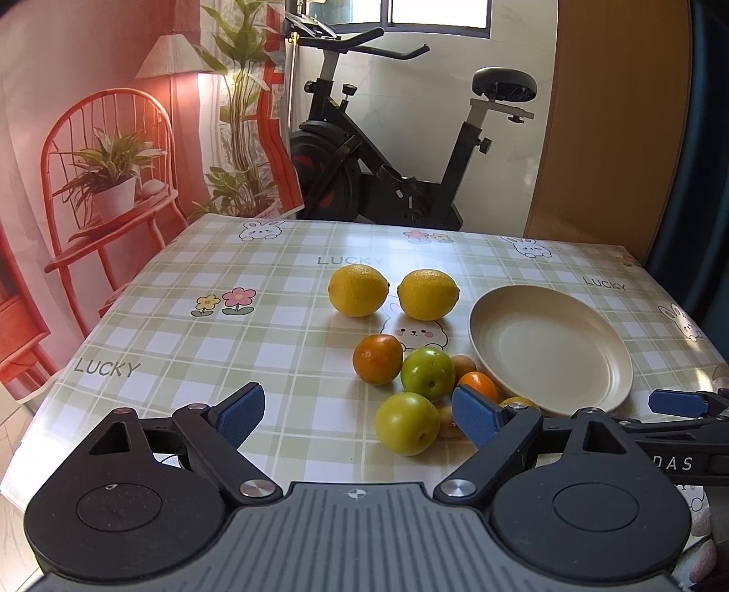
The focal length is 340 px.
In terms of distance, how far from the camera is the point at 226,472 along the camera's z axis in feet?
0.214

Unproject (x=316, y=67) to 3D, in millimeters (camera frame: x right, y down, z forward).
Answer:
(-183, -1073, 1243)

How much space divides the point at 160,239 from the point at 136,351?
0.663 metres

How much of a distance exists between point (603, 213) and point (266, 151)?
1061mm

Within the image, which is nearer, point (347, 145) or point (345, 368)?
point (345, 368)

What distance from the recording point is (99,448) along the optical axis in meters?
0.068

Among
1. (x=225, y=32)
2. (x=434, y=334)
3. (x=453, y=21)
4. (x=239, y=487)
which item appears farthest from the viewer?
(x=453, y=21)

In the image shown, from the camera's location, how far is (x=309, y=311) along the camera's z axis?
14.47 inches

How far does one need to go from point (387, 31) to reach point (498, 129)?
0.611m

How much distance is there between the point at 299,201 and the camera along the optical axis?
1247 mm

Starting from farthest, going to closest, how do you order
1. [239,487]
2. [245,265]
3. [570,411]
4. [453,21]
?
[453,21], [245,265], [570,411], [239,487]

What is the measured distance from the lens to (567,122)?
0.514 m

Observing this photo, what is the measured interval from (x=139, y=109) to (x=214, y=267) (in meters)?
0.567

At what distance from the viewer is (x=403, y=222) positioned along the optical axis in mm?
1202

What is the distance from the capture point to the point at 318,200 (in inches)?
50.84

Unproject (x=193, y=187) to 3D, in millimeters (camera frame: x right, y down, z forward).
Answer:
(-488, -359, 892)

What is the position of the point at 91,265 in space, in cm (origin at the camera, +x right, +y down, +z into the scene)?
(-64.1, -10.2, 63.5)

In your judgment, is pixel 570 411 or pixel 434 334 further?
pixel 434 334

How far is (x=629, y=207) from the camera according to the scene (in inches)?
20.63

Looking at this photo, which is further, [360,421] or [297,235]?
[297,235]

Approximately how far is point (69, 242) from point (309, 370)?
69.2 cm

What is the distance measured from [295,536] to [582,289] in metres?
0.507

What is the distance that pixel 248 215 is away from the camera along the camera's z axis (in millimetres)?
1069
